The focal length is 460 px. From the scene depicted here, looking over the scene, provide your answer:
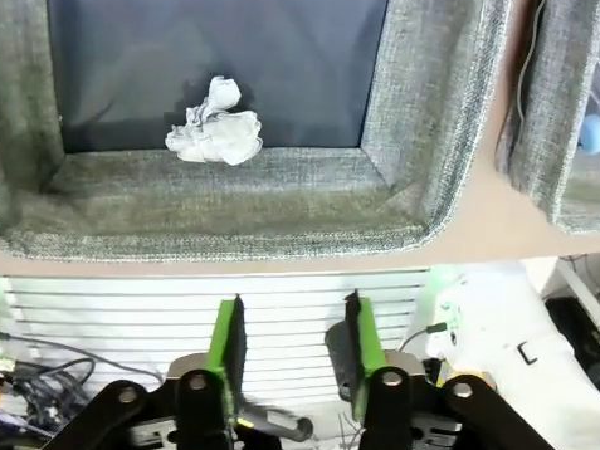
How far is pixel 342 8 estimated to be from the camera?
256mm

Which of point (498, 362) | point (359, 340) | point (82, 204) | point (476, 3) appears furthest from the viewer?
point (498, 362)

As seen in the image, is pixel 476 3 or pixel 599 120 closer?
pixel 476 3

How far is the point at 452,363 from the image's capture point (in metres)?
0.692

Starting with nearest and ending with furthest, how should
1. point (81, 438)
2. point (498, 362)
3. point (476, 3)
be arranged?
point (81, 438) → point (476, 3) → point (498, 362)

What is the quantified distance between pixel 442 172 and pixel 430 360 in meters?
0.580

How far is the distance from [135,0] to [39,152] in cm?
11.9

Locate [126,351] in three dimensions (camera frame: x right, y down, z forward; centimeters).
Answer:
(-25.8, 19.2, 63.2)

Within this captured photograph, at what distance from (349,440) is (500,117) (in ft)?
2.319

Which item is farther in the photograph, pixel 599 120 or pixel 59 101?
pixel 599 120

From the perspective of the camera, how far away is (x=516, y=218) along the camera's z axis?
1.312 ft

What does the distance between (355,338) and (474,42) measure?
180 mm

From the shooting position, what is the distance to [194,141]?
27.7 cm

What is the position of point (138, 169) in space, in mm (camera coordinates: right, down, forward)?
(-109, -38, 295)

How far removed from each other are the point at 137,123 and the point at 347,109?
14.0cm

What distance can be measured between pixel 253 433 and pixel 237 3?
761 mm

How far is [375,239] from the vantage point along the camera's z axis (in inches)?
11.26

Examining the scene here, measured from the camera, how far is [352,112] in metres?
0.301

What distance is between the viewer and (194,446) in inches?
3.39

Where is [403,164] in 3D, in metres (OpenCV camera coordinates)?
(0.071, -0.042, 0.307)

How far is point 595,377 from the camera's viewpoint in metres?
1.862

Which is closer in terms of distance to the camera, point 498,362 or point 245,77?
point 245,77

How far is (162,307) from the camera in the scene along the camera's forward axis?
58.8cm
